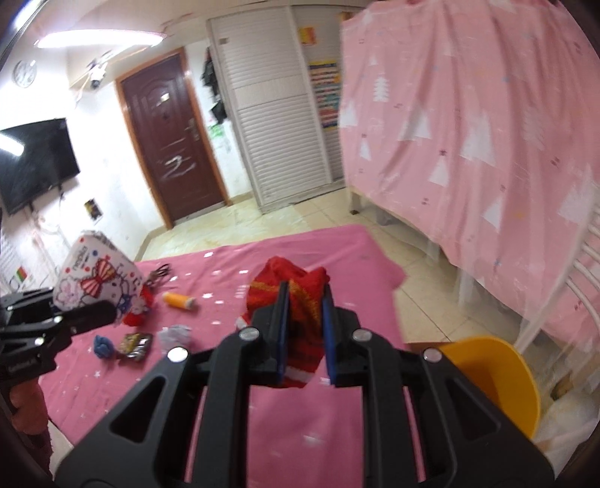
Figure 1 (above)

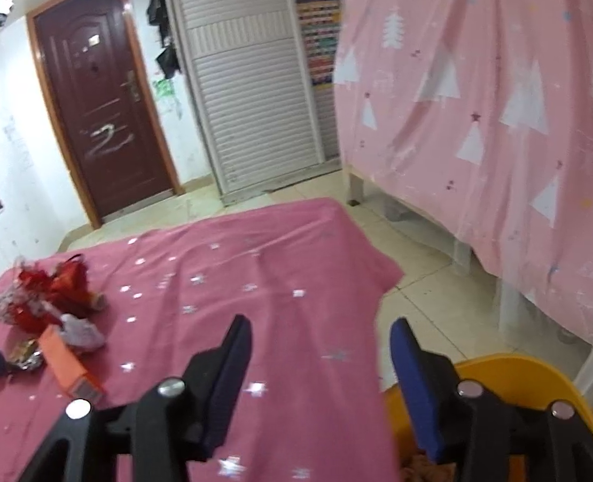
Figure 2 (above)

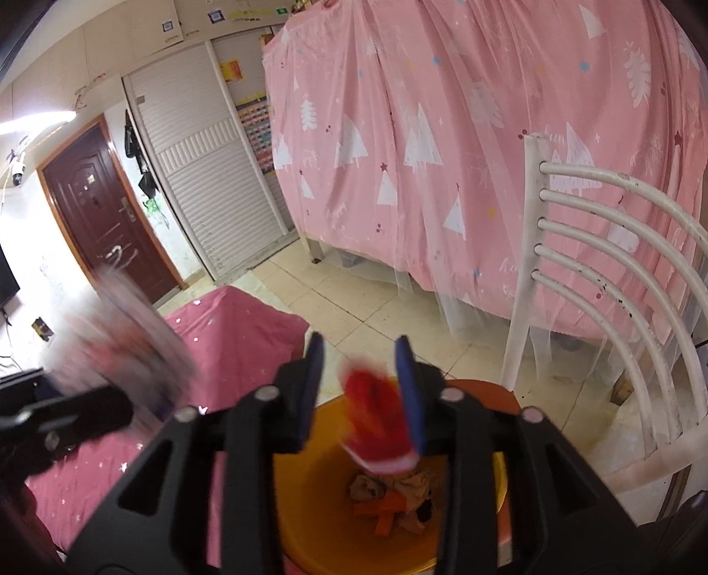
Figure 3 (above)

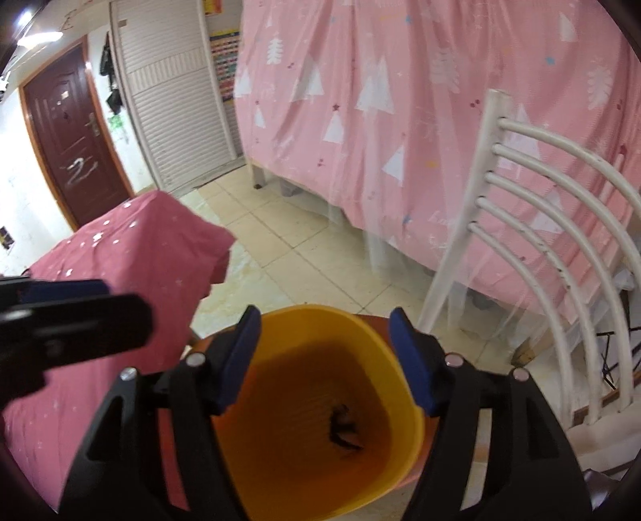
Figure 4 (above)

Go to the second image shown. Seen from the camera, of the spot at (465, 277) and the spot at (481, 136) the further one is the spot at (465, 277).
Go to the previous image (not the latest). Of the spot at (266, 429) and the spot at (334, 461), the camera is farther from the spot at (334, 461).
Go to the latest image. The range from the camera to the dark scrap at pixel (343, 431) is 11.8 inches.
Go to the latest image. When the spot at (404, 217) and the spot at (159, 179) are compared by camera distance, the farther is the spot at (159, 179).
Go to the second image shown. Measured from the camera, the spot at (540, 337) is 33.5 inches away.
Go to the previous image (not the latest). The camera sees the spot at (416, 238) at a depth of 39.0 inches.
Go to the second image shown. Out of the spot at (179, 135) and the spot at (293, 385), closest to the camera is the spot at (293, 385).
